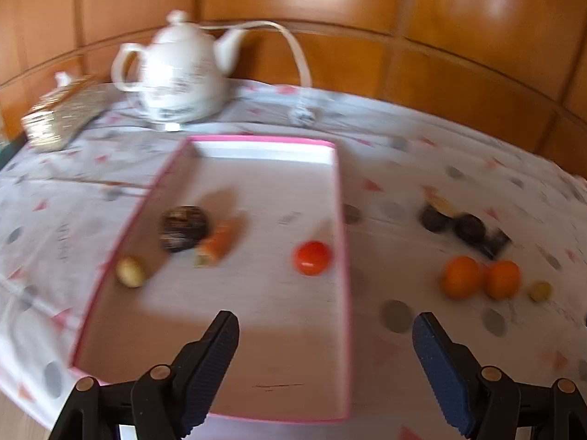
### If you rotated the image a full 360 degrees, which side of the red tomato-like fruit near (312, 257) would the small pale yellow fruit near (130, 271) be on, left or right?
Left

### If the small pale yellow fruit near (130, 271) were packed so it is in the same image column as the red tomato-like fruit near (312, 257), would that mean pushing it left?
No

